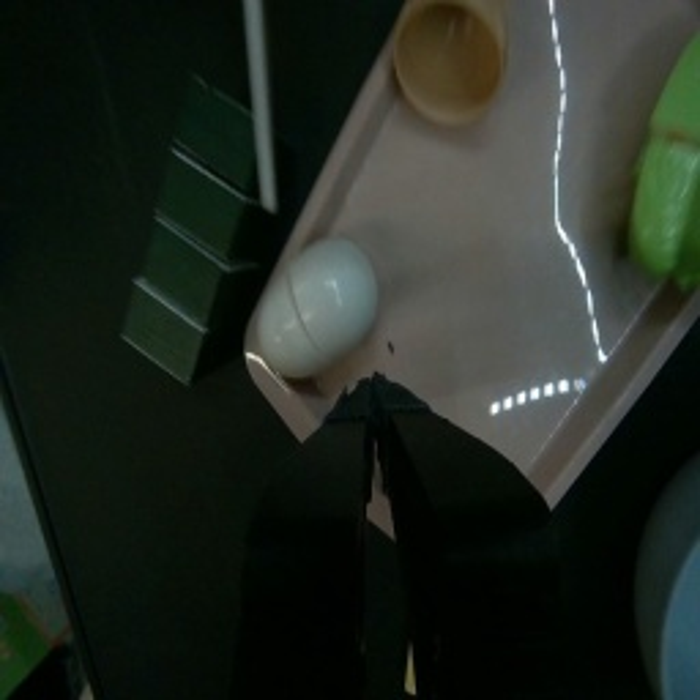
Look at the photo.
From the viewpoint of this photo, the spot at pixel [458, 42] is 17.5 centimeters away.
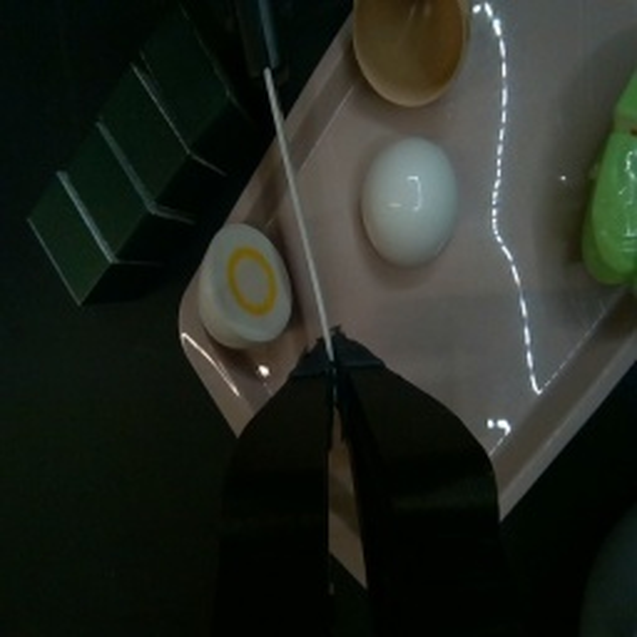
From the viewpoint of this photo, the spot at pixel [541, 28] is 16.4 centimeters away.
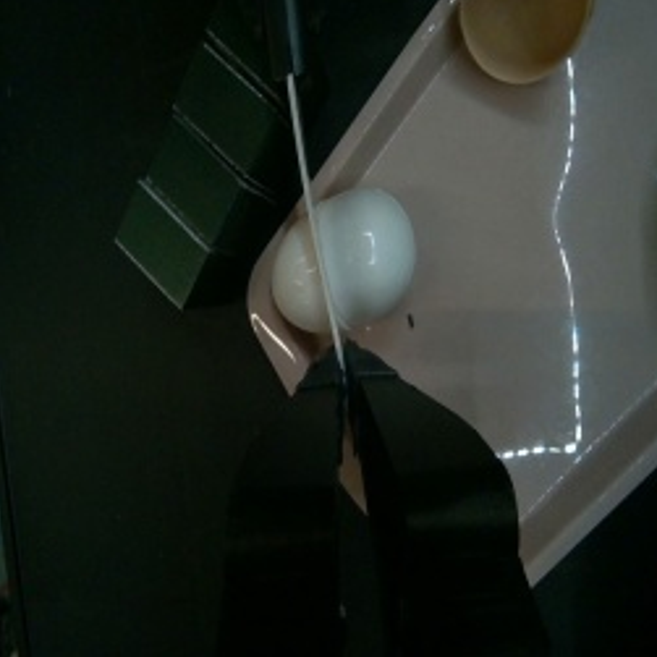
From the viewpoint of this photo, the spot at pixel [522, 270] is 17.1 centimeters away.
